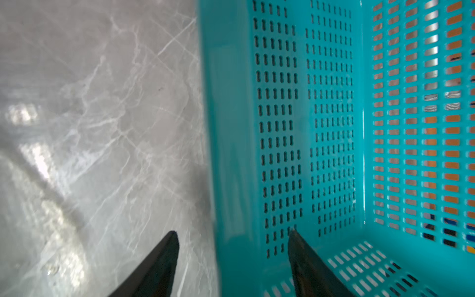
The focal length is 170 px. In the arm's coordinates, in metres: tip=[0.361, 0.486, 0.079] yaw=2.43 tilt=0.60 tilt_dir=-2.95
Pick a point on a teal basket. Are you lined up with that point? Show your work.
Teal basket: at (340, 85)
Where the gripper would land if lowered straight down: (208, 205)
Error right in the picture ≈ 0.163 m
Error up in the picture ≈ 0.119 m
Picture right, in the arm's axes = (cos(yaw), sin(yaw)) = (cos(2.43), sin(2.43)) = (-0.757, 0.653)
Picture up, in the arm's axes = (-sin(yaw), cos(yaw)) = (-0.653, -0.757)
Move = error right · picture right + error up · picture up = 0.163 · (-0.757, 0.653) + 0.119 · (-0.653, -0.757) = (-0.201, 0.016) m
Target = tip + move = (0.361, 0.486) + (-0.201, 0.016) = (0.160, 0.502) m
Length of the move = √((-0.201)² + 0.016²) = 0.202 m
Lined up (within 0.02 m)? 0.202 ≥ 0.02, so no
